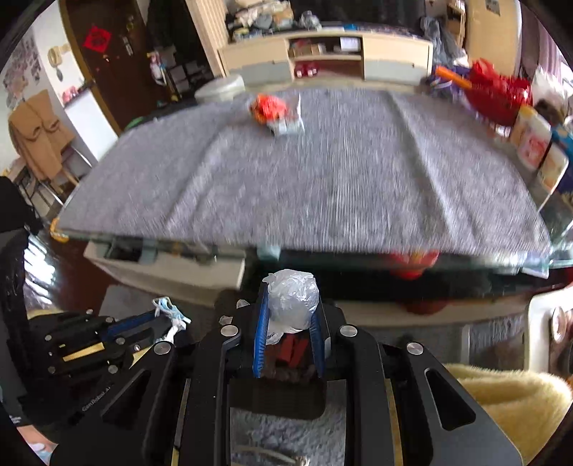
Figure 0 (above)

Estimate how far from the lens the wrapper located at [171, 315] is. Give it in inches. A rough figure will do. About 6 inches
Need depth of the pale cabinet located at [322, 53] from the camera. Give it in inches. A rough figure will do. About 45 inches
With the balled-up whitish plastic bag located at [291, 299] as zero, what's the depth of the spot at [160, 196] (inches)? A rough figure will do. About 7 inches
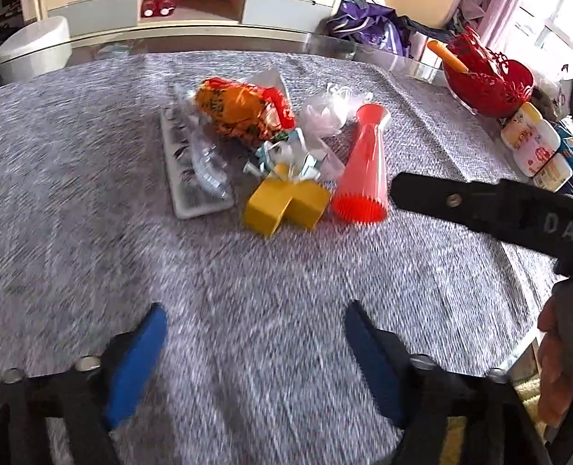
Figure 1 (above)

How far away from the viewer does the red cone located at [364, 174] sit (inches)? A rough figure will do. About 7 inches
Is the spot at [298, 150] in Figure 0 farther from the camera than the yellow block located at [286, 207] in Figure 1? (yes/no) Yes
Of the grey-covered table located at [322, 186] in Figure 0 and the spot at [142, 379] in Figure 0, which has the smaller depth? The spot at [142, 379] in Figure 0
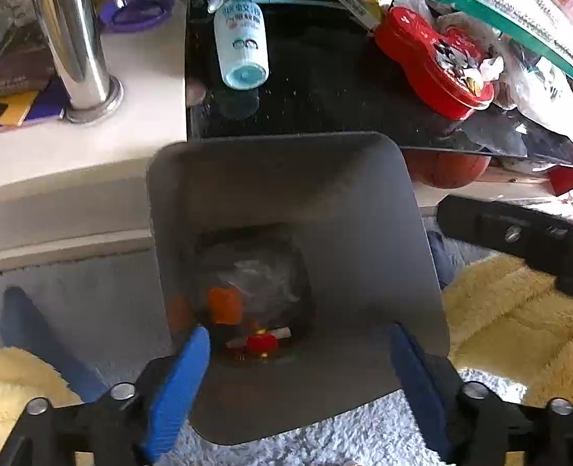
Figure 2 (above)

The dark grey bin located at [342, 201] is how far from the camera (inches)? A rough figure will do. About 9 inches
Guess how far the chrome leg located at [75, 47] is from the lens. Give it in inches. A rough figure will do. About 6 inches
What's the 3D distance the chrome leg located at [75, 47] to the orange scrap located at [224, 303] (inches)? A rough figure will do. About 8 inches
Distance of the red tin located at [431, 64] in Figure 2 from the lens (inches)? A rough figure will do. About 11 inches
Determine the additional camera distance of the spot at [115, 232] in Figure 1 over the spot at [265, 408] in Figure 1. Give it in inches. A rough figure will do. About 1 inch
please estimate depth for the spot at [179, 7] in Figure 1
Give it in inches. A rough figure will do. About 43 inches
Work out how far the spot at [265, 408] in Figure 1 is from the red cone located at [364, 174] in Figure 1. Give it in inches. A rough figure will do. About 6 inches
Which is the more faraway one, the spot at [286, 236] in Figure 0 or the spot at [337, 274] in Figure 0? The spot at [337, 274] in Figure 0
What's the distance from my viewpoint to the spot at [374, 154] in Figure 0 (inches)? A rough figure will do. About 10 inches
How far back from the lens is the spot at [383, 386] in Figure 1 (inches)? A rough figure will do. About 3 inches
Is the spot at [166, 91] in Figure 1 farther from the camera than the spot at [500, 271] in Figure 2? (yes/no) No
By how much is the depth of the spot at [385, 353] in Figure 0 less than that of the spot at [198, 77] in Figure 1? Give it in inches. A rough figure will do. 7 inches
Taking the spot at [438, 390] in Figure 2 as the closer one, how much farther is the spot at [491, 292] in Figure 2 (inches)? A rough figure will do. About 8 inches
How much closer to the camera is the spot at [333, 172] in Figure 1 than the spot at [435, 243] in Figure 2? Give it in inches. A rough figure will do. 11 inches
